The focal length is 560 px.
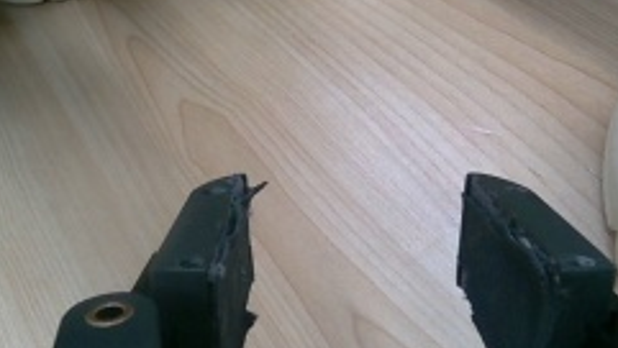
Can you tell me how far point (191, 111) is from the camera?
9.81 inches

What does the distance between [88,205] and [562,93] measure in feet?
0.642

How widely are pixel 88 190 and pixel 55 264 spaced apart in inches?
1.35

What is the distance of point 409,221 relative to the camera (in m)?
0.198

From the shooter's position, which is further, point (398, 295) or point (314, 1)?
point (314, 1)

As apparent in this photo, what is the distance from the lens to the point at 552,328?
7.2 centimetres

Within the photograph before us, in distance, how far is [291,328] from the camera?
7.39 inches

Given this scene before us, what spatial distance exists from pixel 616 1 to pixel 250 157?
0.530 ft

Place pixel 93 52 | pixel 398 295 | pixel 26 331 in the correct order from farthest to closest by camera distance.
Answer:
pixel 93 52, pixel 26 331, pixel 398 295

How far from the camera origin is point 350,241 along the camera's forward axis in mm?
199

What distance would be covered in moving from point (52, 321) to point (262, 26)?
0.516 feet

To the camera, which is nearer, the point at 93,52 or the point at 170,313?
the point at 170,313

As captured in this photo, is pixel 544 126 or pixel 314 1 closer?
pixel 544 126

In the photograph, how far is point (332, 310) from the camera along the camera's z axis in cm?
18.8

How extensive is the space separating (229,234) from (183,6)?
23.2cm

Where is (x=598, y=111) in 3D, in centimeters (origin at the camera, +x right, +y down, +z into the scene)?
(10.5, -2.3, 20.2)

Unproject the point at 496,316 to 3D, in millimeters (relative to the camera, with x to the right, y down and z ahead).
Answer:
(30, 23, 88)

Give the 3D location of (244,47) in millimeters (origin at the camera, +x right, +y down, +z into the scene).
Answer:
(-30, -59, 262)

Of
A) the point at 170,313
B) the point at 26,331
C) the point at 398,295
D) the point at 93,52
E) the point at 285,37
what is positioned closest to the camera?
the point at 170,313

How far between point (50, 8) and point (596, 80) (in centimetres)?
28.0

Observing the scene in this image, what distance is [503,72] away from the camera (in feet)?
0.724

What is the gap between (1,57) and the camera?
0.302 m

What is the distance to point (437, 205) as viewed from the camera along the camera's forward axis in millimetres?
198
